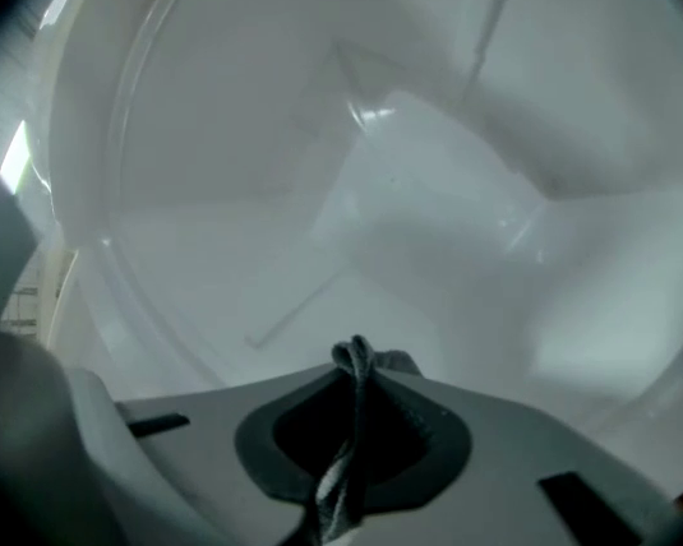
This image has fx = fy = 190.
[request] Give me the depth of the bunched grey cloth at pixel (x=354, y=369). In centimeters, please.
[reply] ~9.5 cm.
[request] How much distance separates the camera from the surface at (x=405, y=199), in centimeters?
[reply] ~16.4 cm.
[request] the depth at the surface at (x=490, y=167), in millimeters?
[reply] ~129 mm.
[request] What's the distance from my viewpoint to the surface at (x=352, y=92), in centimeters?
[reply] ~14.3 cm.
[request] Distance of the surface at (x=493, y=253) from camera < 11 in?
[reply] Yes.
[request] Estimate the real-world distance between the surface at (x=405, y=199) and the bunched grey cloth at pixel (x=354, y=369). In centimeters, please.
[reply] ~14.6 cm.
